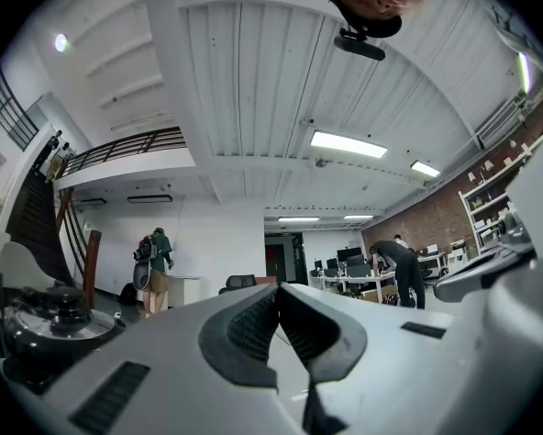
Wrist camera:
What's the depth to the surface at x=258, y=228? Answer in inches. 120.4 inches
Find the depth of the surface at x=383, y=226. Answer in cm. 442.5 centimeters
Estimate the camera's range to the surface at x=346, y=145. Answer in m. 1.436 meters
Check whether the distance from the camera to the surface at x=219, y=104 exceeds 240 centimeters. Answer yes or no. no
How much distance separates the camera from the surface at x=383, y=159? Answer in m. 2.142 meters
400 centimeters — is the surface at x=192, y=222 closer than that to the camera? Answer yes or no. yes
